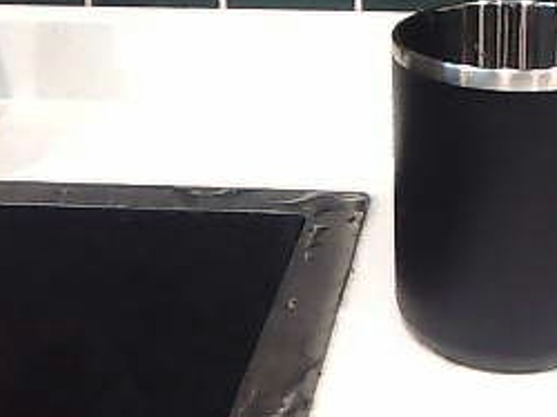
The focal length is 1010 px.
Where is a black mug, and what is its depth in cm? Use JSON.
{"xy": [518, 90], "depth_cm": 30.7}
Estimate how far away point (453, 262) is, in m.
0.337
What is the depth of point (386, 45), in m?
0.561
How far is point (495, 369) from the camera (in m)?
0.346
